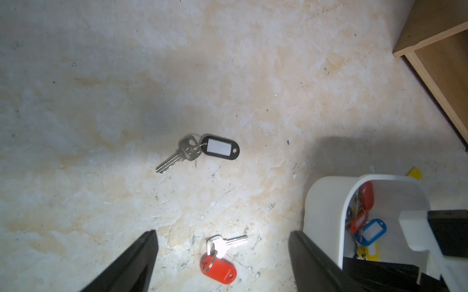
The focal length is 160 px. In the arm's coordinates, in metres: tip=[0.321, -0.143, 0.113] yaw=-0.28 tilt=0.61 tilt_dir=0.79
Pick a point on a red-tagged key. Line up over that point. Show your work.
Red-tagged key: pixel (221, 272)
Going straight down, the gripper lands at: (202, 197)
Offset right in the picture: about 0.024 m
Offset up in the picture: about -0.084 m
Picture right, in the arm's axes = (cos(yaw), sin(yaw)) = (cos(-0.28), sin(-0.28)) = (0.961, -0.276)
Picture up, in the arm's axes = (-sin(yaw), cos(yaw)) = (0.276, 0.961)
Move = offset right * picture right + offset up * picture up = 0.024 * (0.961, -0.276) + (-0.084) * (0.276, 0.961) = (0.000, -0.087) m
New position = tip + move = (0.321, -0.143) + (0.000, -0.087) = (0.321, -0.230) m
Length of the move = sqrt(0.000^2 + (-0.087)^2) = 0.087 m
Lined up before the move (within 0.02 m)? 0.087 >= 0.02, so no
